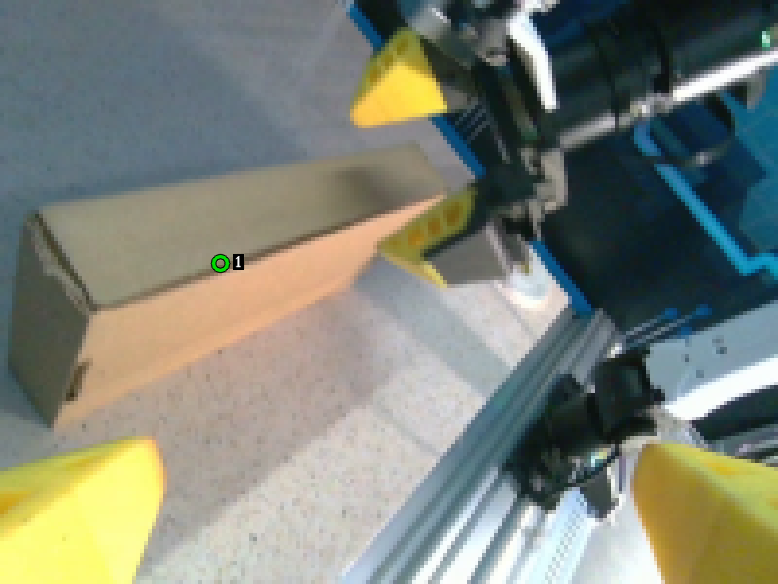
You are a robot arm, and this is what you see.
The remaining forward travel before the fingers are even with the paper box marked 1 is 13.5 cm.
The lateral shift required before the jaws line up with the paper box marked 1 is 8.3 cm left.
